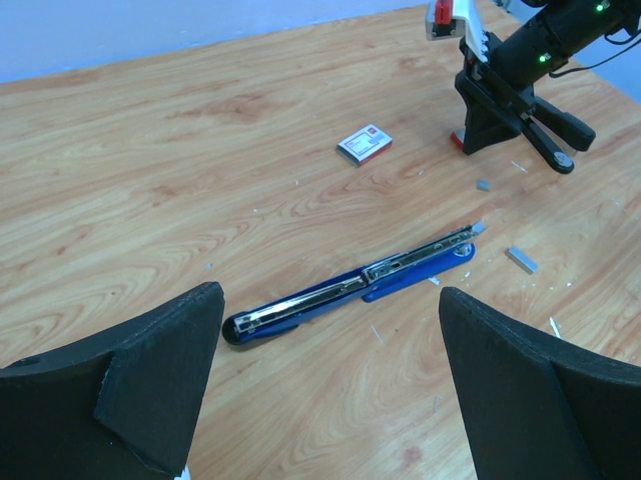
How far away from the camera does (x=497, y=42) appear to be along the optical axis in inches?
17.14

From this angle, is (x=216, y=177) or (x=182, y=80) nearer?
(x=216, y=177)

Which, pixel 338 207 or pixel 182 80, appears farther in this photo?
pixel 182 80

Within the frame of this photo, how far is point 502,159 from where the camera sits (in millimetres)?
553

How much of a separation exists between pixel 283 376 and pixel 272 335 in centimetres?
3.6

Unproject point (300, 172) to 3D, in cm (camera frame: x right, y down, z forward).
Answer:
(-3.1, -8.6, 47.2)

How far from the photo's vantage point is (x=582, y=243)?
0.488 meters

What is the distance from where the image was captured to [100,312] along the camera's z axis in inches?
13.35

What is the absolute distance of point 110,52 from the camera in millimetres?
516

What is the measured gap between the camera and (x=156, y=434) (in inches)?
3.81

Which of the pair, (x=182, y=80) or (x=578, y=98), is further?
(x=578, y=98)

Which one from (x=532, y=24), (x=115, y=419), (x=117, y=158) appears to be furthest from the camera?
(x=117, y=158)

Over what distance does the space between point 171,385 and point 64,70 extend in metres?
0.559

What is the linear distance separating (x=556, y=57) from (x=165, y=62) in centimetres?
48.7

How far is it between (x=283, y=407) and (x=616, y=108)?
0.767 m

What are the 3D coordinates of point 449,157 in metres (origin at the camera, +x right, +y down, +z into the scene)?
(0.168, -0.118, 0.536)

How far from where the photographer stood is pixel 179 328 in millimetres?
109

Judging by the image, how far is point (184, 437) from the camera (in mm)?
114

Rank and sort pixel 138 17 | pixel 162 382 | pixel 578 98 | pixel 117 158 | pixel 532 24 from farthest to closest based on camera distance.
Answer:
pixel 578 98, pixel 138 17, pixel 117 158, pixel 532 24, pixel 162 382

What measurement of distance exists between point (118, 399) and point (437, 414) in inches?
12.54

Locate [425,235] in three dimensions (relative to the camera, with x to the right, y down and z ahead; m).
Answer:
(0.113, -0.009, 0.451)

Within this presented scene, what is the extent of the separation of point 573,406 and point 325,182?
1.361ft

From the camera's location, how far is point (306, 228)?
0.428 metres
